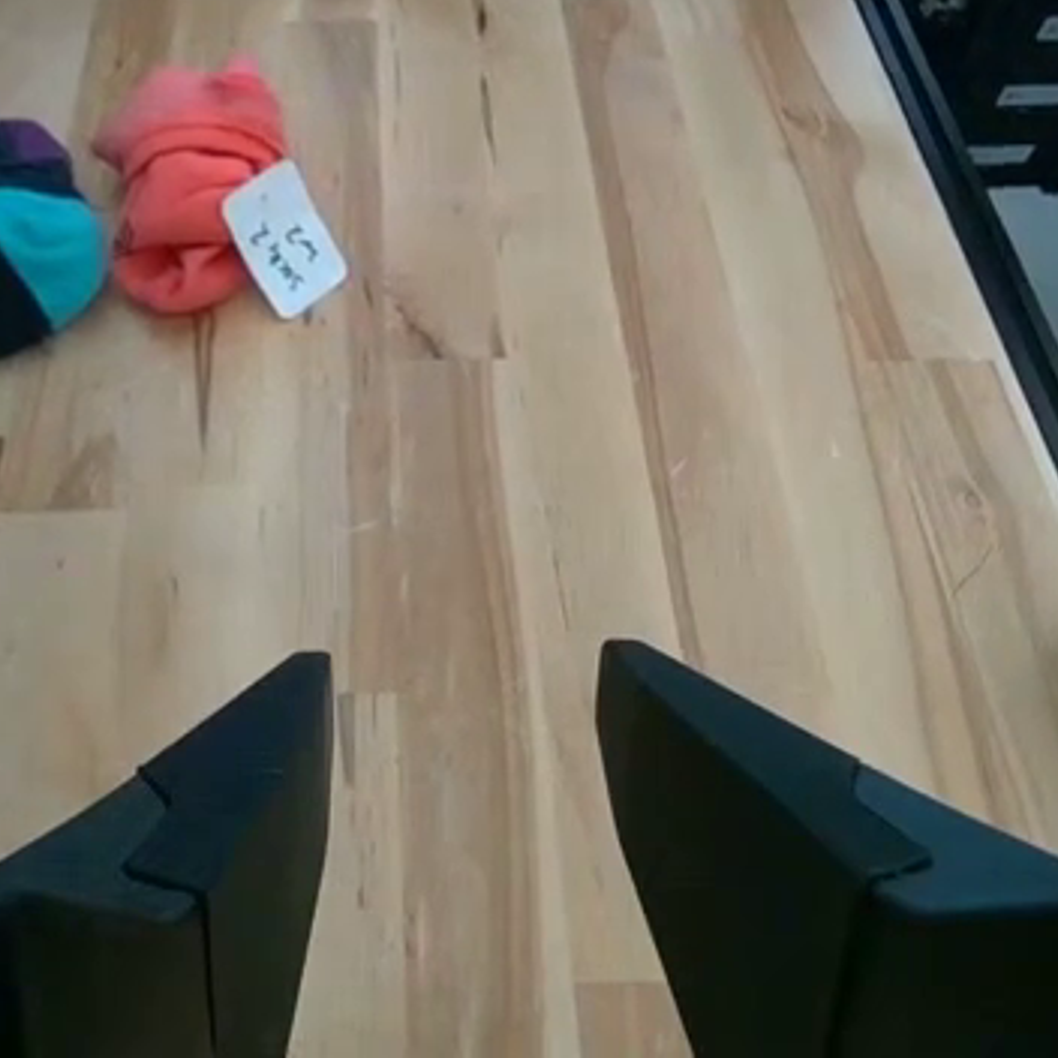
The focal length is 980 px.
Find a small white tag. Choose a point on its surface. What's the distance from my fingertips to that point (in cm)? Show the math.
Where the fingertips would meet: at (477, 697), depth ~ 11.0 cm
Small white tag: at (281, 235), depth ~ 35.9 cm
Forward = object depth - fingertip depth = 35.9 - 11.0 = 24.9 cm
Right of the fingertips ~ -4.9 cm
Down from the fingertips ~ -12.6 cm
Distance = sqrt(forward**2 + right**2 + down**2) = sqrt(24.9**2 + (-4.9)**2 + (-12.6)**2) = 28.3 cm
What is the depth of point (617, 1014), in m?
0.252
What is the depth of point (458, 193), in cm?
40.0
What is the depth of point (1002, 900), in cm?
5.5
